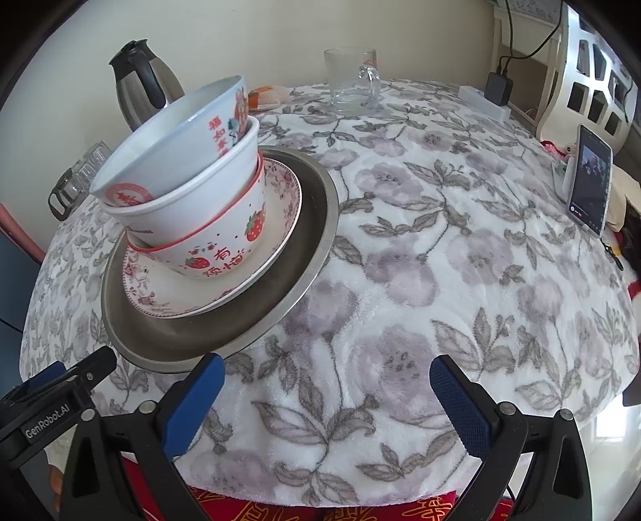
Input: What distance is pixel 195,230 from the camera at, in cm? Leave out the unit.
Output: 11.9
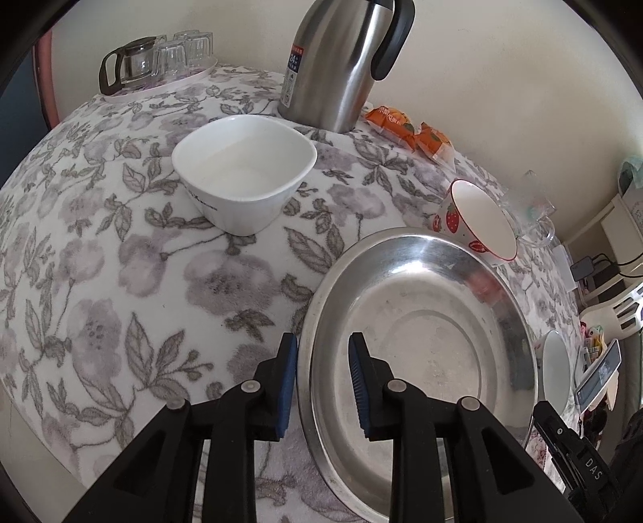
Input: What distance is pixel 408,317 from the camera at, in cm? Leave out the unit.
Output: 18.6
